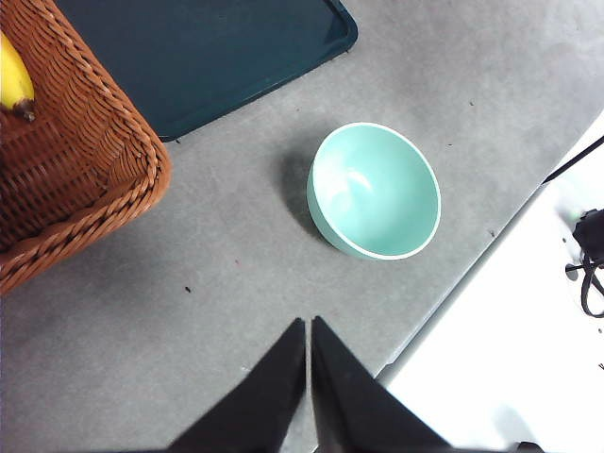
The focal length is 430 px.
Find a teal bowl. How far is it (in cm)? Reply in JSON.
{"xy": [375, 192], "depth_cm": 40.8}
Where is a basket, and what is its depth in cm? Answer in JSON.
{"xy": [76, 160], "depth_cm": 31.0}
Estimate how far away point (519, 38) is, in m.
0.591
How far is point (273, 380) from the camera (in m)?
0.087
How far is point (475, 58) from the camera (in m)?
0.541
